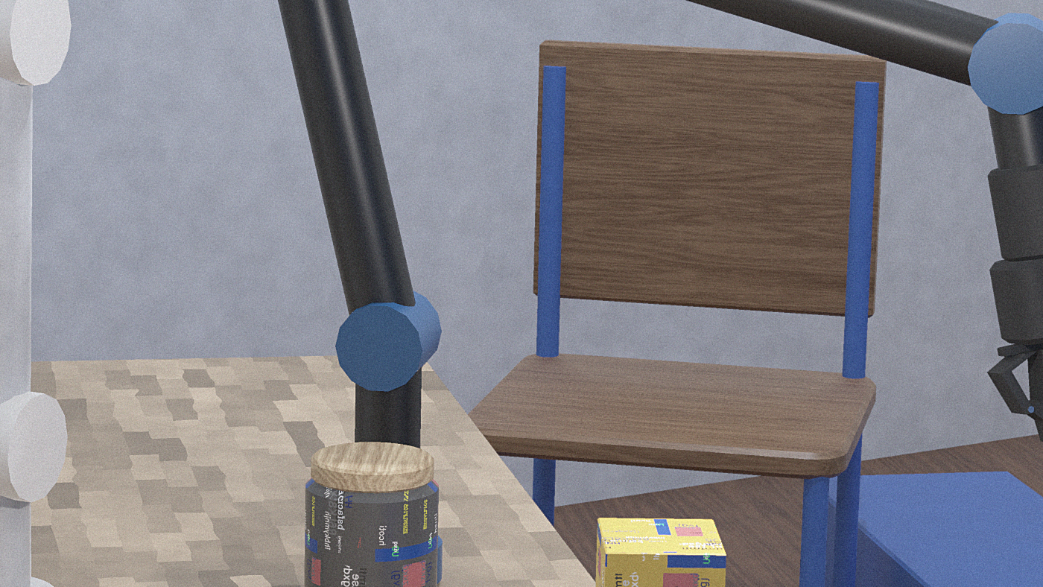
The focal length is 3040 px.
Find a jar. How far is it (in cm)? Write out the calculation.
Location: (371, 517)
Opposite edges: (305, 514), (437, 514)
Span in the image = 437 - 305 = 132 px
Actual span ≈ 8.7 cm
Distance = focal length * actual span / span in the image = 3040 * 8.7 / 132 = 200.4 cm
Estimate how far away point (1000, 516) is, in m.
3.876
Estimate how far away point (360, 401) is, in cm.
217.5
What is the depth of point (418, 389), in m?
2.179
